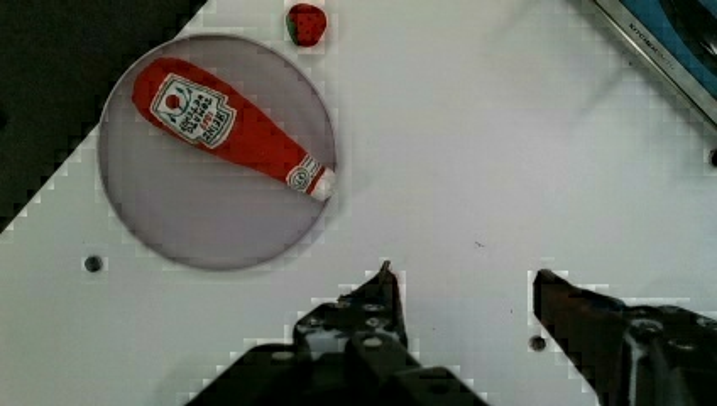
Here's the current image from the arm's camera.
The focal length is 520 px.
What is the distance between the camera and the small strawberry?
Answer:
about 58.0 cm
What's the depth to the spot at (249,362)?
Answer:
about 10.0 cm
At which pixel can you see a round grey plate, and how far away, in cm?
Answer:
(161,210), 55.4 cm
